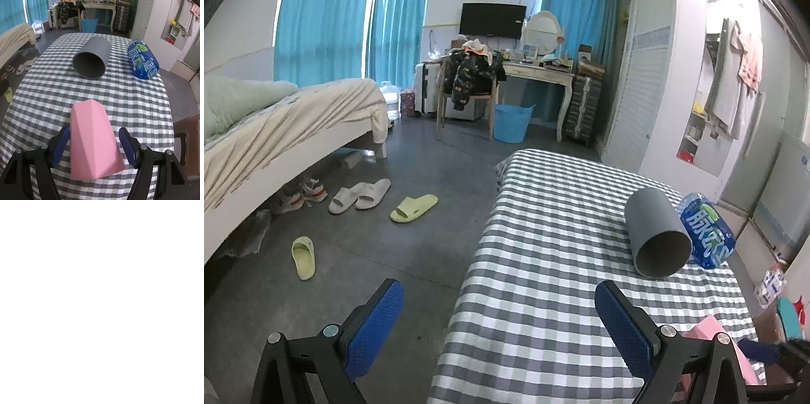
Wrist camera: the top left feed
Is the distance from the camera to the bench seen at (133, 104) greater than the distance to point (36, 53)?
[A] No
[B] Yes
A
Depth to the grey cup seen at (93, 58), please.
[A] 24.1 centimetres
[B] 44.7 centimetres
A
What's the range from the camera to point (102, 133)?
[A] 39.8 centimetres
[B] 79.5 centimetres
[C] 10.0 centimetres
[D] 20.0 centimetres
C
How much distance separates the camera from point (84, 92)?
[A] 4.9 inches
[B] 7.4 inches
B
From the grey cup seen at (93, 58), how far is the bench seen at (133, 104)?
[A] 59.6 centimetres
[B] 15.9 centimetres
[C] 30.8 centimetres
B
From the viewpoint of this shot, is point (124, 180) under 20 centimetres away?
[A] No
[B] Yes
B
